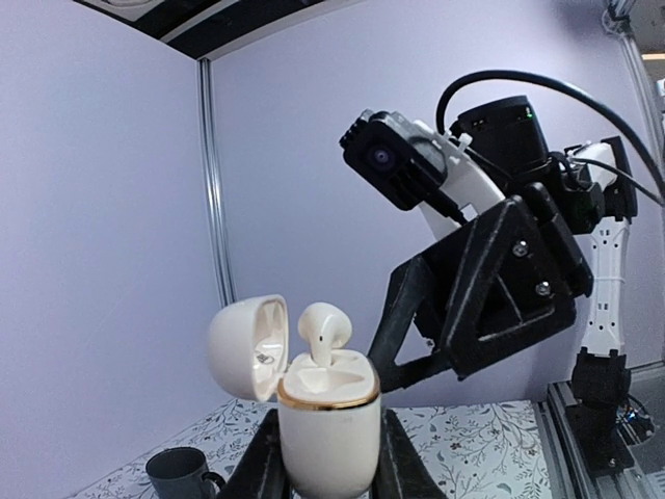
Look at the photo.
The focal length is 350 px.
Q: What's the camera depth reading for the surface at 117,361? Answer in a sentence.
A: The camera is 56cm from the surface at 117,361.
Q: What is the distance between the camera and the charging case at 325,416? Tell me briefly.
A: 6cm.
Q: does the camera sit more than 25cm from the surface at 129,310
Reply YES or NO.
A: YES.
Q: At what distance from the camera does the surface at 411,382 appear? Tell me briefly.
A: Roughly 15cm.
